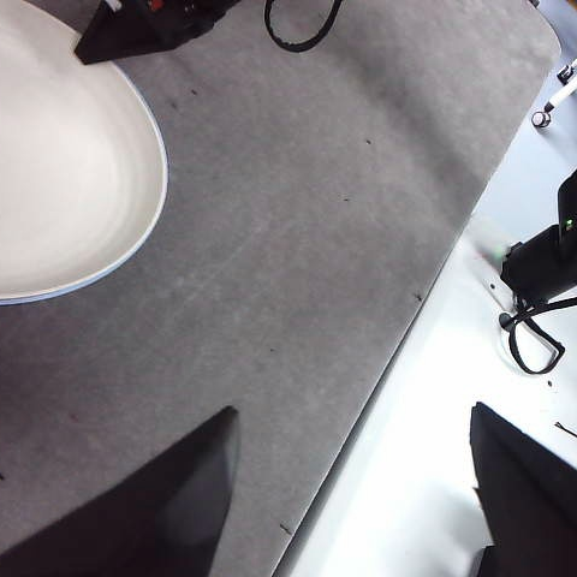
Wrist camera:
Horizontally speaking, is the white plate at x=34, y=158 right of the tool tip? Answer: No.
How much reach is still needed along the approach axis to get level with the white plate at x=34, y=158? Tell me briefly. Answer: 23.0 centimetres or so.
